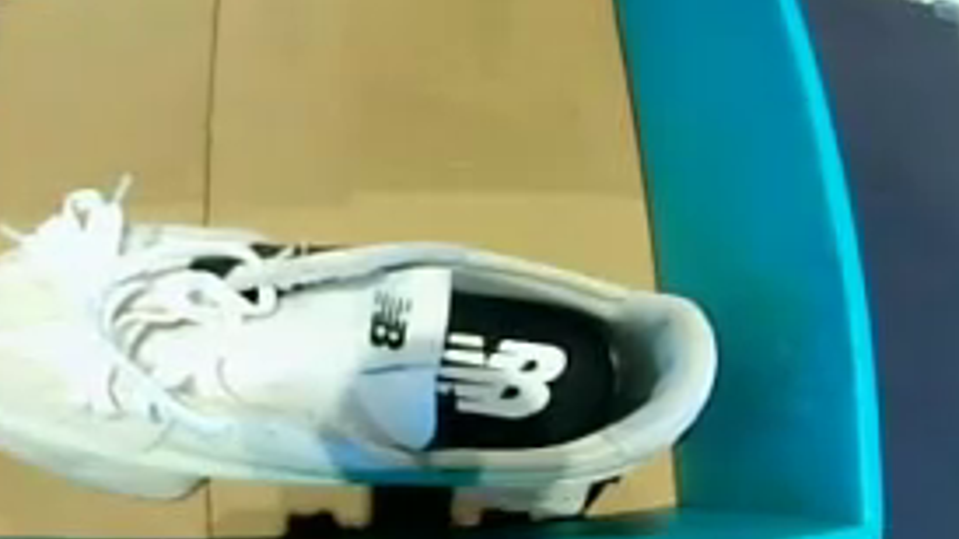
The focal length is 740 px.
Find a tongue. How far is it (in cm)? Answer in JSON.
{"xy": [341, 358], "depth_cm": 21.0}
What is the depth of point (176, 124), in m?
0.326
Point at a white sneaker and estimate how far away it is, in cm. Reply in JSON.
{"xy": [155, 362], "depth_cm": 22.4}
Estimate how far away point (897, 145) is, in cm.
38.1
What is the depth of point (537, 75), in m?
0.349
